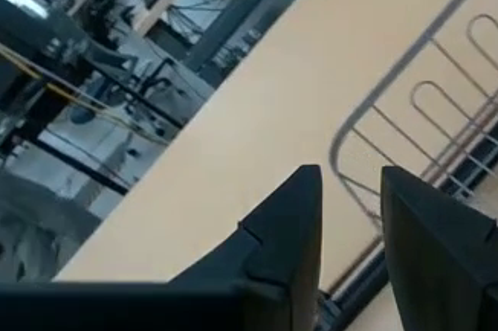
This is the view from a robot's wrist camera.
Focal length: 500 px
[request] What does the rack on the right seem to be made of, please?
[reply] It seems to be made of metal wire.
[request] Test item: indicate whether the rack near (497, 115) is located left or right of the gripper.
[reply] right
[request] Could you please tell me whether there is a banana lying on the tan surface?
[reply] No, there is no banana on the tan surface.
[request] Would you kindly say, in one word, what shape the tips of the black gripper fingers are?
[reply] Pointed
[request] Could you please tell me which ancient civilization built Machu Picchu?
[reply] The Inca
